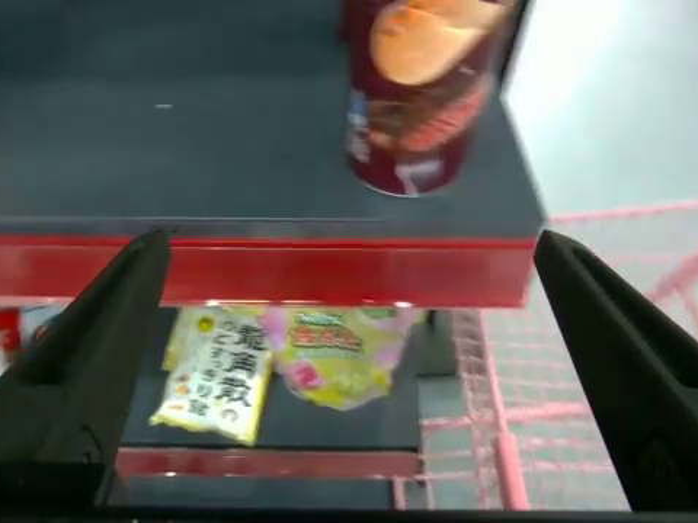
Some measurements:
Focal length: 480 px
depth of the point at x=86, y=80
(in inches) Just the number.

12.7

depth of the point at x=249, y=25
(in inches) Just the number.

14.7

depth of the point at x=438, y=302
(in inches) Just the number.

10.3

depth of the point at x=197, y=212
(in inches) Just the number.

9.7

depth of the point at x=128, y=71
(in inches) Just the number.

13.0

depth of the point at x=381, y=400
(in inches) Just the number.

24.2

